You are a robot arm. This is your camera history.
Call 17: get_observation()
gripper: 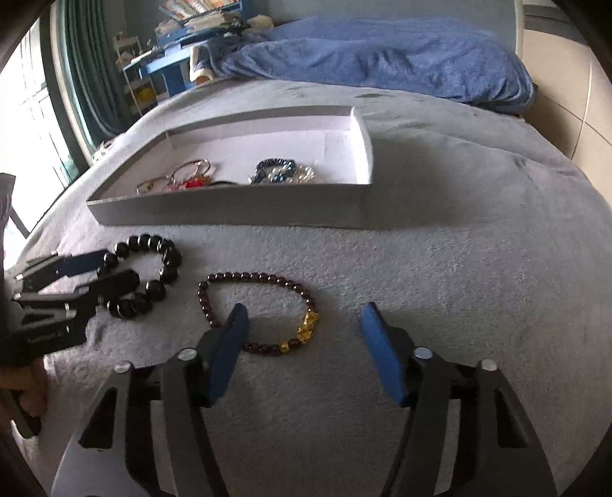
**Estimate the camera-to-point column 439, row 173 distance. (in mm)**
210

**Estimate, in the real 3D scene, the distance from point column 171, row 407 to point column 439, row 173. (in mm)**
273

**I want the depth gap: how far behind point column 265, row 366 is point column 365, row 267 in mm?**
35

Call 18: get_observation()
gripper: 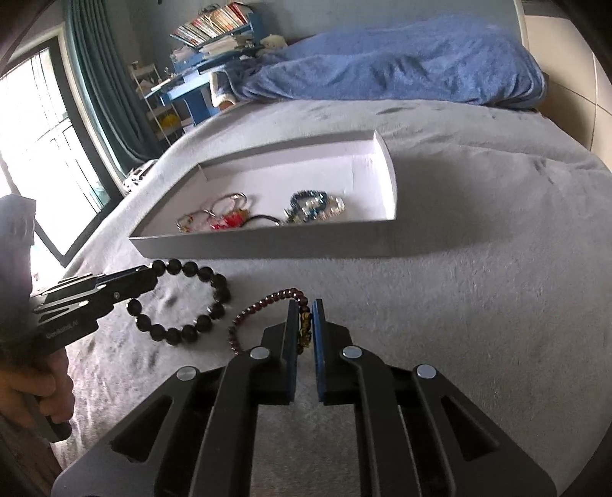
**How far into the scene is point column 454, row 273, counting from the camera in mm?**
146

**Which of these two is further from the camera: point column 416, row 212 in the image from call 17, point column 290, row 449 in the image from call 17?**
point column 416, row 212 in the image from call 17

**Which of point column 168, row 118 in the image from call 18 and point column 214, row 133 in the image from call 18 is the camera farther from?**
point column 168, row 118 in the image from call 18

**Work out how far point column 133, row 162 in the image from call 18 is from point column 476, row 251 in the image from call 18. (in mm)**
2131

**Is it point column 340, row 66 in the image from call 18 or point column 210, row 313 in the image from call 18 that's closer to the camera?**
point column 210, row 313 in the image from call 18

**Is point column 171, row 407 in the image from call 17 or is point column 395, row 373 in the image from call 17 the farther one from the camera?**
point column 395, row 373 in the image from call 17

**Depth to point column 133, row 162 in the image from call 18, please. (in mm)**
1461

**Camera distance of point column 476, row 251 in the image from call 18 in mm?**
152

